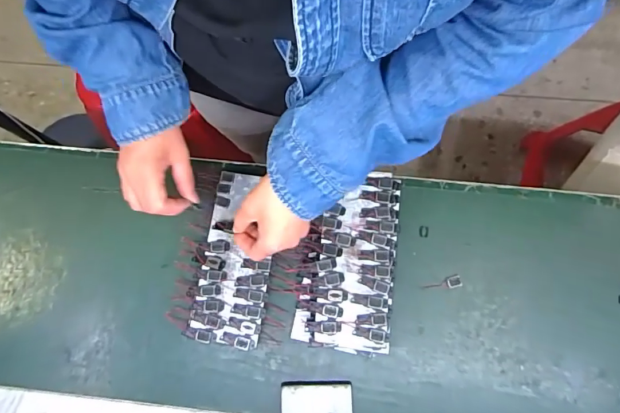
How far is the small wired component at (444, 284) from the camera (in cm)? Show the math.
Opposite edges: (421, 289), (460, 276)
Actual size ≈ 5.0 cm
Apparent size = √((460 - 421)² + (289 - 276)²) = 41 px
Focal length ≈ 420 px
Depth = focal length × actual size / apparent size = 420 × 5.0 / 41 = 51.2 cm
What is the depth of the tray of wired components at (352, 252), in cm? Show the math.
Opposite edges: (372, 173), (359, 353)
Actual size ≈ 21.7 cm
Apparent size = √((372 - 359)² + (353 - 173)²) = 180 px
Depth = focal length × actual size / apparent size = 420 × 21.7 / 180 = 50.6 cm
